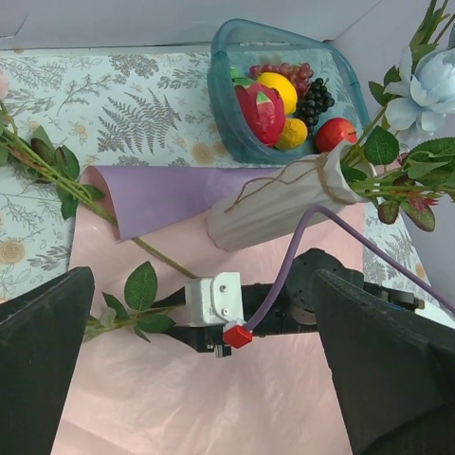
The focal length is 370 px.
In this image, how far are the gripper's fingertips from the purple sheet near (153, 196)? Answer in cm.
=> around 36.1 centimeters
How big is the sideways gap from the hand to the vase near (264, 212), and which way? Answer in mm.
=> right 76 millimeters
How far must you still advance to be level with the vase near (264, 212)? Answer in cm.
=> around 23.5 centimeters
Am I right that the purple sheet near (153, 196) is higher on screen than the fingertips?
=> yes
